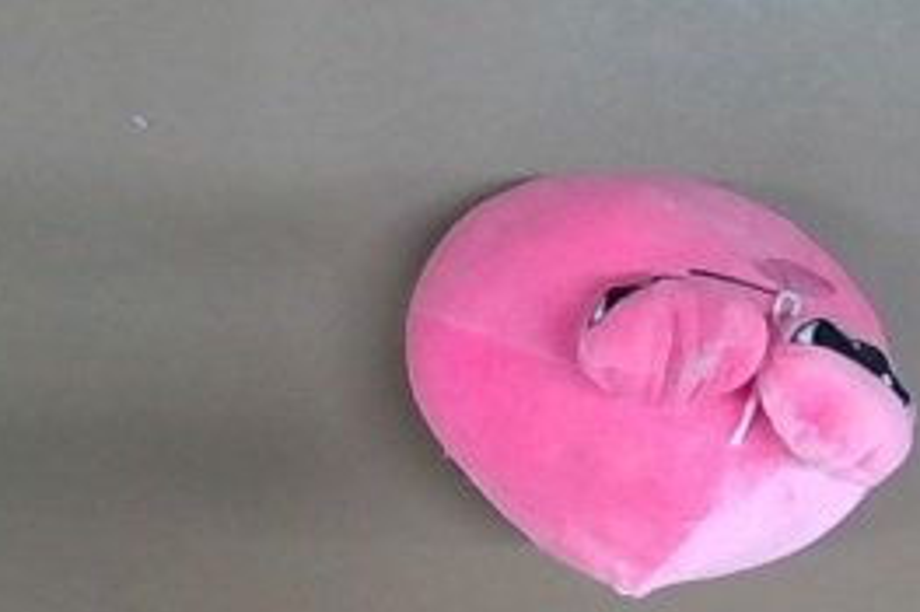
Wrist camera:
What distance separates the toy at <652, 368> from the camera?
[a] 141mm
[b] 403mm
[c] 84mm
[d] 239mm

[b] 403mm

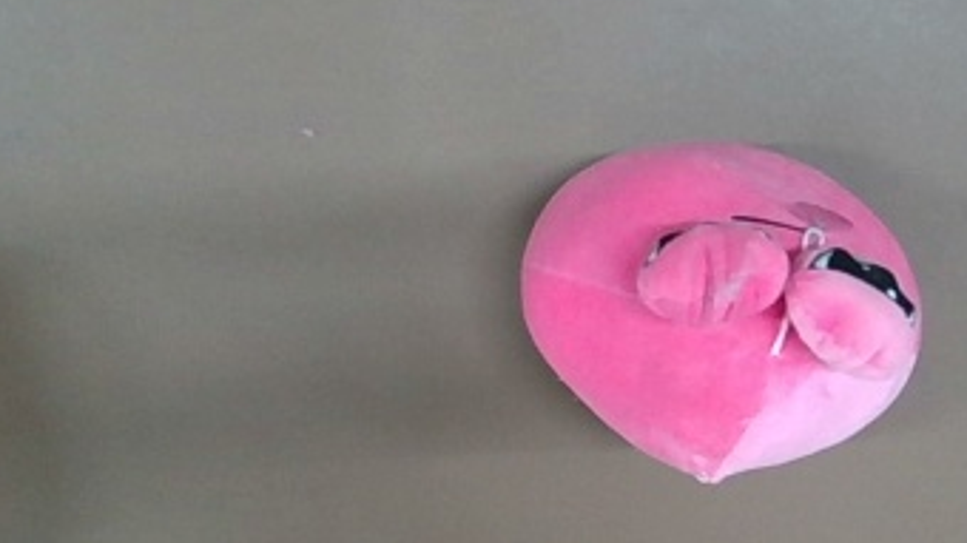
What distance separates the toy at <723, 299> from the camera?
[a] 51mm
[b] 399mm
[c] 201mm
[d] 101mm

[b] 399mm

